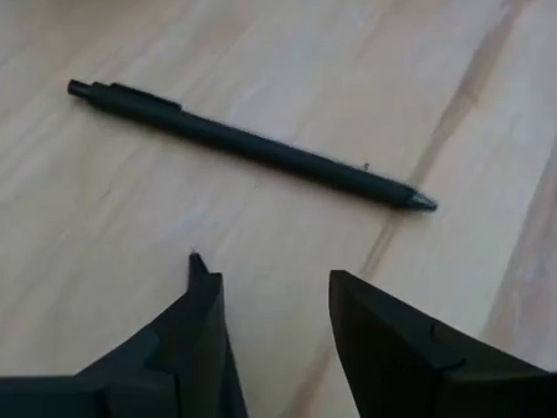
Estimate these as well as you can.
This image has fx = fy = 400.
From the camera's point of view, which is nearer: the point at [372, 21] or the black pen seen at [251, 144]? Going with the black pen seen at [251, 144].
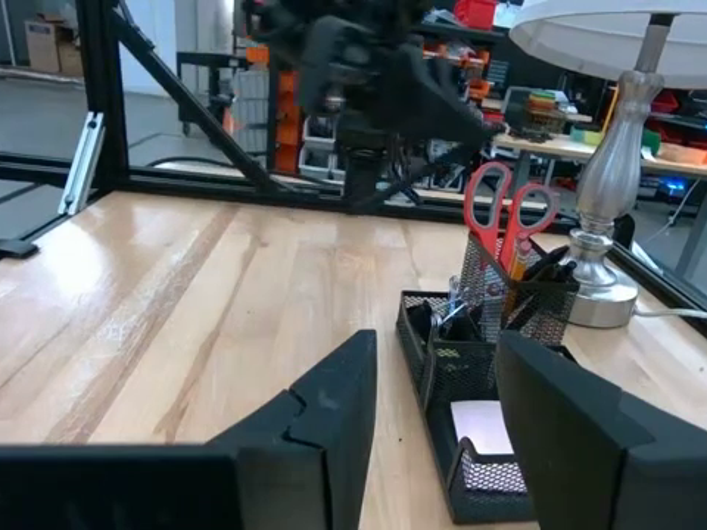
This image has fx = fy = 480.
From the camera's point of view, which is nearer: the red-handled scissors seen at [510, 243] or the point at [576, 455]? Going with the point at [576, 455].
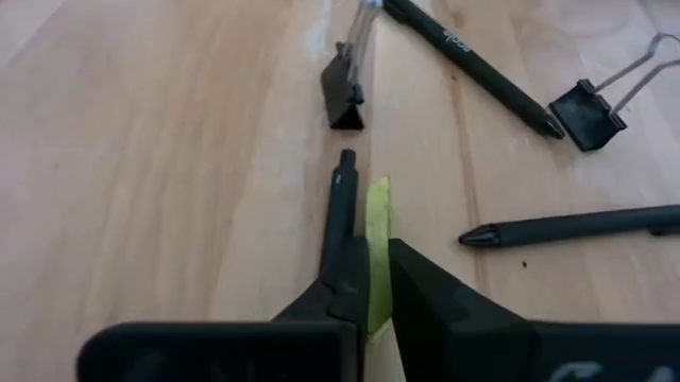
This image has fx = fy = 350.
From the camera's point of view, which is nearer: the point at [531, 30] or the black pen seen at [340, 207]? Going with the black pen seen at [340, 207].
